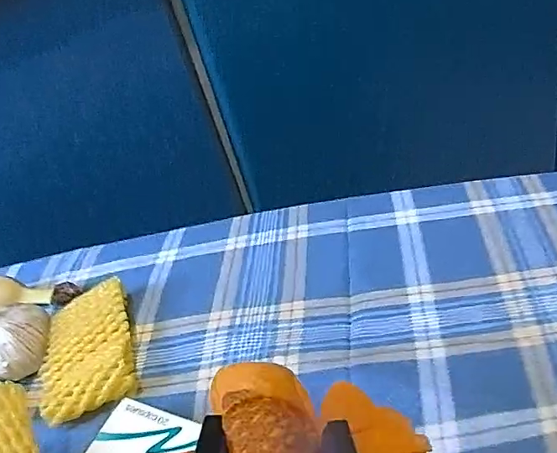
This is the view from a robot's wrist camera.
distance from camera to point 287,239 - 31.7 cm
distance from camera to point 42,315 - 29.2 cm
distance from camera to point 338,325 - 25.0 cm
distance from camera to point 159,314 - 29.0 cm
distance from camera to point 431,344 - 22.6 cm
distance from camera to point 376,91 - 57.2 cm
